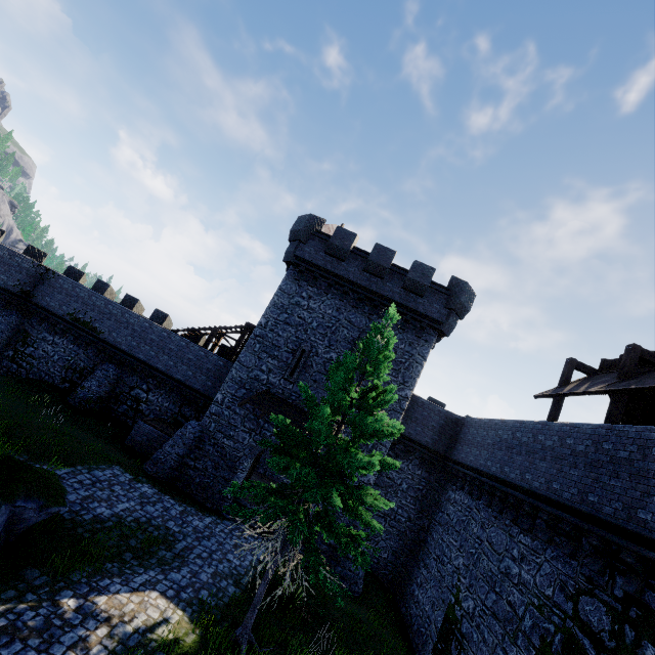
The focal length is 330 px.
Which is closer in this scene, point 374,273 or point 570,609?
point 570,609

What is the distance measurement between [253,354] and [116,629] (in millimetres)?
12533

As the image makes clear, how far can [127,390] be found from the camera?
2211 centimetres

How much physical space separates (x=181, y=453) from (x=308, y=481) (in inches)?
445

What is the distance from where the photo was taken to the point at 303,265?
1984 centimetres

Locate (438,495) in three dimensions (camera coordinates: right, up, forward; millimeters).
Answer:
(6495, -9848, 19156)

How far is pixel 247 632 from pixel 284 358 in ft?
38.8

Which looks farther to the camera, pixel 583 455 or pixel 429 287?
pixel 429 287

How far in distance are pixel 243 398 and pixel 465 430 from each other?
1279 centimetres

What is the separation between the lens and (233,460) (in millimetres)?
17516

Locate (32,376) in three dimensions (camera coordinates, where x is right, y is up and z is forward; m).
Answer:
(-20.20, -3.33, 22.41)

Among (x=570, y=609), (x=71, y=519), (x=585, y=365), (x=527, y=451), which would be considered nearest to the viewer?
(x=570, y=609)

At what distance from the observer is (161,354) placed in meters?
22.2

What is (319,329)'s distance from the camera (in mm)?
19297

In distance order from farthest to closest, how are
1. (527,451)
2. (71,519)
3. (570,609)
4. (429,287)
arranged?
(429,287), (527,451), (71,519), (570,609)

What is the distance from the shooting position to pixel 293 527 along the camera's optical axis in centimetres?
823

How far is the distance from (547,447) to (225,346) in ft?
72.7

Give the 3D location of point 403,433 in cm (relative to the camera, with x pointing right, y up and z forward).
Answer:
(467, -649, 2006)

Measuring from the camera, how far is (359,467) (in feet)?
28.7

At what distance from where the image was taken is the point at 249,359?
18891 mm

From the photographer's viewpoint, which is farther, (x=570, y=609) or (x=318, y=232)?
(x=318, y=232)

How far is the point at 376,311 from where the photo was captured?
19.5m

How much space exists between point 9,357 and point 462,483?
30.2 metres
